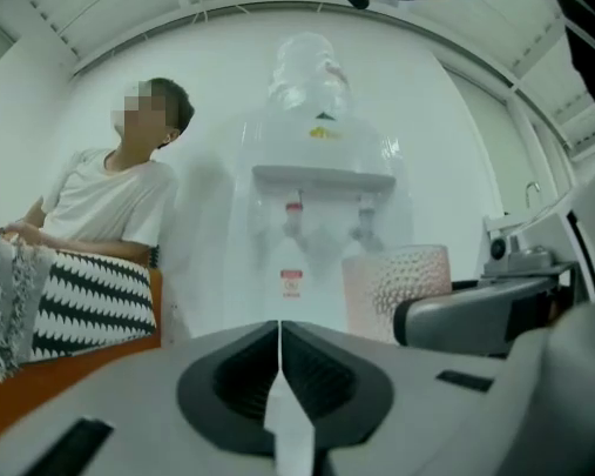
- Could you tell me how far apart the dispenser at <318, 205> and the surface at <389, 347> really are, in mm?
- Straight line: 243 millimeters.
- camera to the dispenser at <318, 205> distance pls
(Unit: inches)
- Estimated at 11.4 inches.
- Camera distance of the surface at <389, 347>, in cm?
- Maybe 7.1 centimeters.
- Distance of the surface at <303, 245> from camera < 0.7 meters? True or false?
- True.
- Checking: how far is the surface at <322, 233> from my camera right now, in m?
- Roughly 0.284 meters from the viewpoint.
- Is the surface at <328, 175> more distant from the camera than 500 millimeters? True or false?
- False.
